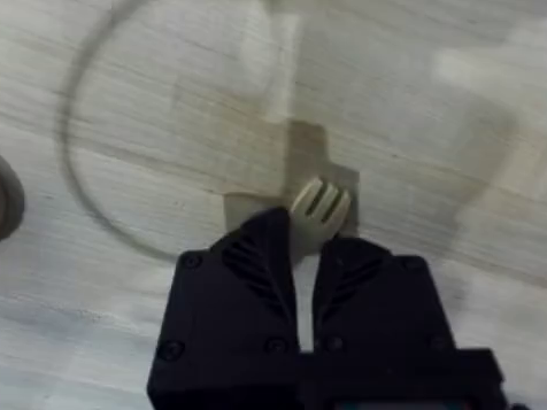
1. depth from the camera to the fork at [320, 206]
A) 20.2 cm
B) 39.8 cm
A)
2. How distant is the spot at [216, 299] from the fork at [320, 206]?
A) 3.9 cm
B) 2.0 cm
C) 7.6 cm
C)
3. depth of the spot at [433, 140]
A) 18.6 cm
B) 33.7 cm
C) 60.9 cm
A)
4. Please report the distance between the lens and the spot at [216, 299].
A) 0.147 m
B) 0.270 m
A)
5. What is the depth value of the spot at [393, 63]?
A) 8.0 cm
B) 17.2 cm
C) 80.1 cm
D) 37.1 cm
B)
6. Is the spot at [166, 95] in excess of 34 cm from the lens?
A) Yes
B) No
B)
